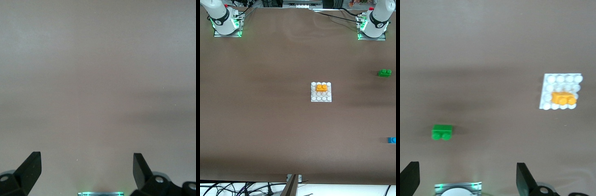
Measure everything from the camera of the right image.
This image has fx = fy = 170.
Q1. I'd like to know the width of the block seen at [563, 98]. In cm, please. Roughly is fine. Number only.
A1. 5

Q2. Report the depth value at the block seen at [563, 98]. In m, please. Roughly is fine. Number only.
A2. 0.55

